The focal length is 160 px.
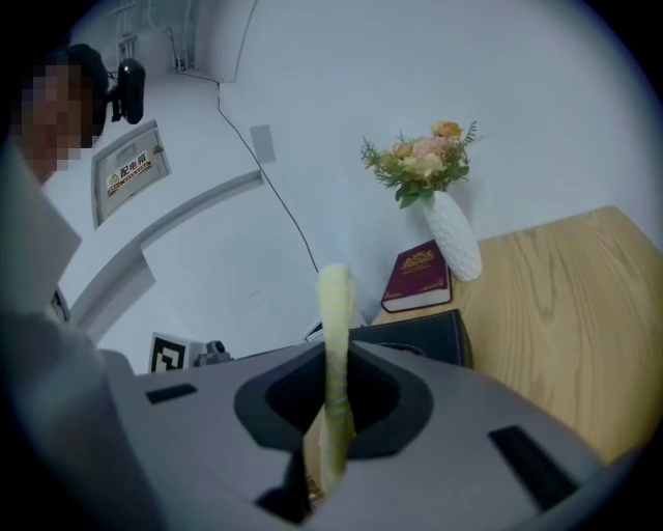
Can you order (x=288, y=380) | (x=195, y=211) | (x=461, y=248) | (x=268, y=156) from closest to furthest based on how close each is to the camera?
(x=288, y=380)
(x=461, y=248)
(x=195, y=211)
(x=268, y=156)

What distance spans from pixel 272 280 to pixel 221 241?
0.962 ft

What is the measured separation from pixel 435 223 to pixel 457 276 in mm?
132

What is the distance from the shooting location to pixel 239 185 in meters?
0.665

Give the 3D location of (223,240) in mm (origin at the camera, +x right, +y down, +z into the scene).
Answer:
(-502, -104, 597)

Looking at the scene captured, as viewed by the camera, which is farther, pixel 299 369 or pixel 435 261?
pixel 435 261

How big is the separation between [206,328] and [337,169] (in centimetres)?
80.5

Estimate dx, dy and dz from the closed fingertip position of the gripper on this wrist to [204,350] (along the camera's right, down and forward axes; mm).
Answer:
(-175, 65, 53)

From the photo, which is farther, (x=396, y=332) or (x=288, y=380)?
(x=396, y=332)

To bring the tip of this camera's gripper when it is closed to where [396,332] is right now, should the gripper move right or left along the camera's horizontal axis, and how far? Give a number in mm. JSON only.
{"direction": "right", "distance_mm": 85}

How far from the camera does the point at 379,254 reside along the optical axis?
24.30 inches

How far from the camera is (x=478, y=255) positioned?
24.7 cm

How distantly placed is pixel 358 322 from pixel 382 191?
0.520 meters

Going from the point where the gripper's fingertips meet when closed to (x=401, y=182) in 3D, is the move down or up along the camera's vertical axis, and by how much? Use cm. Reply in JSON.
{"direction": "up", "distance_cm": 20.3}

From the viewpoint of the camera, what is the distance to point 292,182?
71.5 centimetres

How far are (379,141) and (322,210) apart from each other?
15.25 inches

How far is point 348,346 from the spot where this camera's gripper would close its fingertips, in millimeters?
21

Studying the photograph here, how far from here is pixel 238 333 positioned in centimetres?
56.3

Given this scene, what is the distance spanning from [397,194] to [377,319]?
12.07 inches

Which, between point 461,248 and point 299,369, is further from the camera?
point 461,248

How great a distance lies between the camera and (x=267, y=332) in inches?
24.60

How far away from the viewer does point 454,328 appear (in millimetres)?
136

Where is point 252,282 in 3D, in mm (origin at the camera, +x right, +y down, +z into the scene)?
(-372, 83, 634)

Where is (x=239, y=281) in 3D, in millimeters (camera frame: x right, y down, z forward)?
(-418, 77, 607)

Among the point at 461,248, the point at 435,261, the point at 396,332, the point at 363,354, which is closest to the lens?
the point at 363,354

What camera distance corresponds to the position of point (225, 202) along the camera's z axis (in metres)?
0.622

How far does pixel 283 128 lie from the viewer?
550 mm
